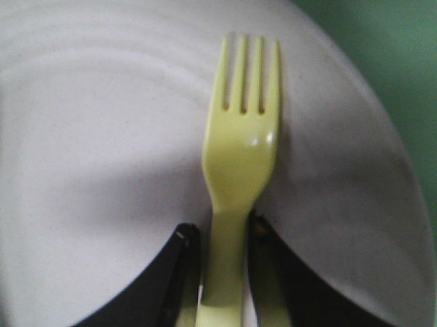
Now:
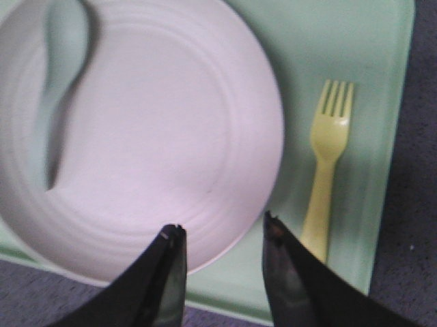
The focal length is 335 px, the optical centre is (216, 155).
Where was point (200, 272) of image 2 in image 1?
out of view
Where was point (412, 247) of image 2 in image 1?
out of view
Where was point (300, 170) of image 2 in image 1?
out of view
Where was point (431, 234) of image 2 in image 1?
out of view
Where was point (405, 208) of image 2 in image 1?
out of view
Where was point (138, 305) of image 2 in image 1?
on the gripper
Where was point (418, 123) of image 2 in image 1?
out of view
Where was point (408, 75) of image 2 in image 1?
out of view
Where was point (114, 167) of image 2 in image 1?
out of view
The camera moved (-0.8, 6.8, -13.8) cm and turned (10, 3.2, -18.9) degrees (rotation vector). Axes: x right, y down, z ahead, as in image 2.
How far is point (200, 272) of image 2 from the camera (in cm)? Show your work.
Same point in image 1: out of view, so can't triangulate
Depth ≈ 25.5 cm
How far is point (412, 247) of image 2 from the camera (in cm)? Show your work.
Same point in image 1: out of view, so can't triangulate
Depth ≈ 24.1 cm
